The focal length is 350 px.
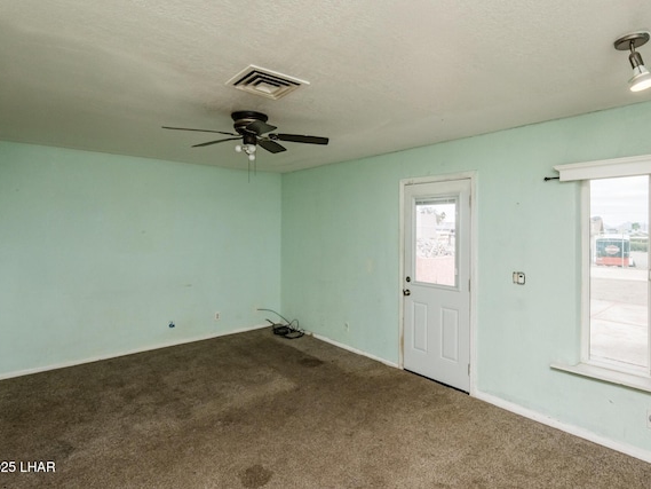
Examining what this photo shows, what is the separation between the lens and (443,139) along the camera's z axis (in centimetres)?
350

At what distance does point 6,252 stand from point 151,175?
67.5 inches

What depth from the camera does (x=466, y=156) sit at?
341 centimetres

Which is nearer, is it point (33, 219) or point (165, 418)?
point (165, 418)

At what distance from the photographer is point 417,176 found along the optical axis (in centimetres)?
388

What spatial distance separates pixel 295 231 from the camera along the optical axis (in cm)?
571

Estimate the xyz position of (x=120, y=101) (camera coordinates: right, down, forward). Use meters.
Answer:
(-1.47, -1.03, 2.61)

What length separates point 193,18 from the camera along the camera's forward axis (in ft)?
5.14

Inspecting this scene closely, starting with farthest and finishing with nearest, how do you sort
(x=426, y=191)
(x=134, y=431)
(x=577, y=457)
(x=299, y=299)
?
(x=299, y=299) > (x=426, y=191) > (x=134, y=431) > (x=577, y=457)

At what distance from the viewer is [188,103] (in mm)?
2621

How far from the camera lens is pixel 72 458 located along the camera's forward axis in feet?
8.32

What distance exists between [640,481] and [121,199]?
18.2ft

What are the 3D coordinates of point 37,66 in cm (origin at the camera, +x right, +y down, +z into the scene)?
(-163, -101, 208)

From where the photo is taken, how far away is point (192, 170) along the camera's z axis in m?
5.11

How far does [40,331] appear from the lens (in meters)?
4.11

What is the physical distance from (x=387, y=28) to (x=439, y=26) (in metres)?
0.24

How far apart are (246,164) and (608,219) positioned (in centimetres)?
425

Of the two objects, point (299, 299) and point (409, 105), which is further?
point (299, 299)

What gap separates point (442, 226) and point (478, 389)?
64.5 inches

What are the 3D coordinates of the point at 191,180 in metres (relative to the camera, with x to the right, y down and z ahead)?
(-1.89, -0.91, 5.11)

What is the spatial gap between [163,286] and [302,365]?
88.6 inches

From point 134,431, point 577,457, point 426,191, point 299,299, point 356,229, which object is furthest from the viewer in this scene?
point 299,299

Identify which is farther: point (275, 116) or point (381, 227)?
point (381, 227)
